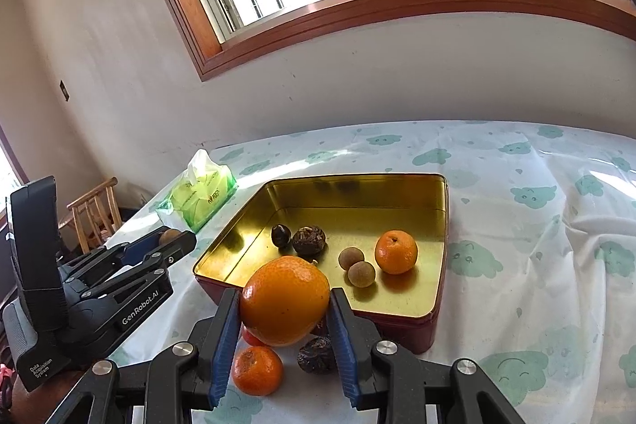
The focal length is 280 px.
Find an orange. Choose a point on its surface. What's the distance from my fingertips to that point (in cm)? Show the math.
Where the fingertips would meet: at (286, 301), depth ≈ 12.9 cm
Orange: at (284, 300), depth ≈ 10.1 cm
Forward = object depth - fingertip depth = 10.1 - 12.9 = -2.8 cm
Right of the fingertips ≈ -0.1 cm
Down from the fingertips ≈ -0.8 cm
Distance = √(forward² + right² + down²) = √((-2.8)² + (-0.1)² + (-0.8)²) = 2.9 cm
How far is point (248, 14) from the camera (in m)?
0.803
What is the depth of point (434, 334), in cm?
16.8
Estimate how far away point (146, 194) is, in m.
1.888
